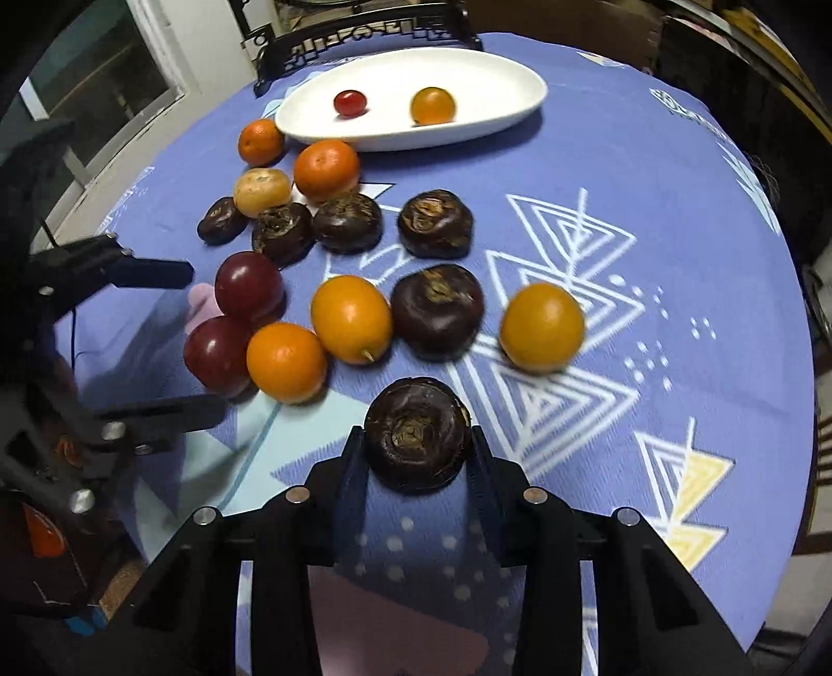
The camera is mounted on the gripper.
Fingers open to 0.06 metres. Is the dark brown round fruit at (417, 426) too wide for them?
no
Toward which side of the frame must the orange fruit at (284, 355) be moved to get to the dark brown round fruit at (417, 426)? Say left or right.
right
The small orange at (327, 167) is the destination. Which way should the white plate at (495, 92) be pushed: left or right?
left
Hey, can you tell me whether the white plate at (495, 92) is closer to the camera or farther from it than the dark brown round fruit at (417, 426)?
farther
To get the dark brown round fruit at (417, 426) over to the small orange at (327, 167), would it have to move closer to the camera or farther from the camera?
farther
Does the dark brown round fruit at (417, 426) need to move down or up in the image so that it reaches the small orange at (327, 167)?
up
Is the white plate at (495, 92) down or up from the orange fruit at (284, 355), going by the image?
up
